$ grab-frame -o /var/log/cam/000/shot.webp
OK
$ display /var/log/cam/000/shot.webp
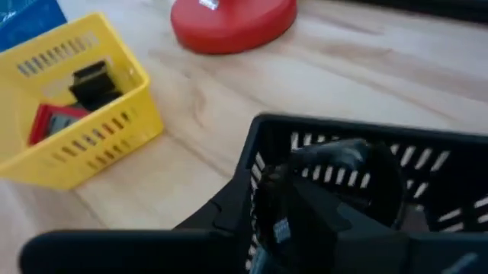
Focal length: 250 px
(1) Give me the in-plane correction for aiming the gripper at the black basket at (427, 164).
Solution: 3.1 inches right; 0.1 inches up.
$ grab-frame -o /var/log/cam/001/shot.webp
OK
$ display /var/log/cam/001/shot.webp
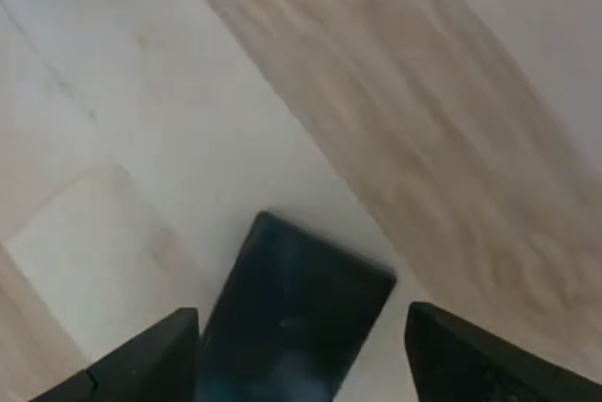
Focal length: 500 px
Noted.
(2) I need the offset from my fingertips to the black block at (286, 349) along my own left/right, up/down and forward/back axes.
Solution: 0.2 inches left; 0.4 inches down; 0.2 inches forward.
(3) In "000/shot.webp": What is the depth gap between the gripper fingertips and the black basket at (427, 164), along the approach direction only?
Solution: 0.4 inches.
